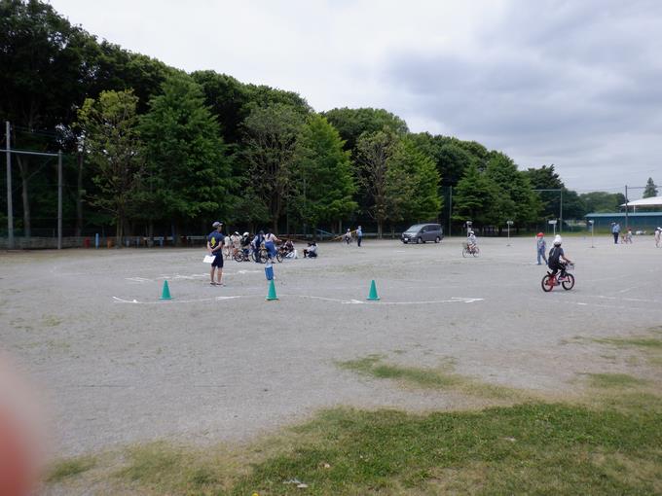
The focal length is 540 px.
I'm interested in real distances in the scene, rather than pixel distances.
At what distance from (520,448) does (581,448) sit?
510 mm

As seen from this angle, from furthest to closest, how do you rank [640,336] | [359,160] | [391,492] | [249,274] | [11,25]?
[359,160], [11,25], [249,274], [640,336], [391,492]

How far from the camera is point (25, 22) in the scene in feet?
123

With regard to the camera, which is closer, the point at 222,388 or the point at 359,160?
the point at 222,388

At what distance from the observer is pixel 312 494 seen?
3.83 meters

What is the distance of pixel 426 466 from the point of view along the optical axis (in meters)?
4.23

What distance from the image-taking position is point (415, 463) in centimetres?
427

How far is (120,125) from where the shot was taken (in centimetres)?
3919

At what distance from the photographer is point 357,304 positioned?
524 inches

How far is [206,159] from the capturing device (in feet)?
141

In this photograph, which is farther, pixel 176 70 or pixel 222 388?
pixel 176 70

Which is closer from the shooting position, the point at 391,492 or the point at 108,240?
the point at 391,492

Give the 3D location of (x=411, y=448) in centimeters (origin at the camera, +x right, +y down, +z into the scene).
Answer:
(67, 168, 454)

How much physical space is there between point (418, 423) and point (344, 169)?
55.1 metres

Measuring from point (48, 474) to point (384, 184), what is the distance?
63007mm

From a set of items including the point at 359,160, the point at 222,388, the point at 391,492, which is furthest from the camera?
the point at 359,160

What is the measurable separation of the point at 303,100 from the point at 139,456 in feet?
218

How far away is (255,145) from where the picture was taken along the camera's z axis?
51188mm

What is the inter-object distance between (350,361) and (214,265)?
10.4 metres

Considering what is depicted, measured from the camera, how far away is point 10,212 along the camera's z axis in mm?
35906

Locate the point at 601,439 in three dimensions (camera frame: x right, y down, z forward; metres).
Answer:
(2.34, 1.66, 4.70)

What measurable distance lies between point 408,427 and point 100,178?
4062 cm

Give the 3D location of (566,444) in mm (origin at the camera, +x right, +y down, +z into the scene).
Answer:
(1992, 1671, 4602)
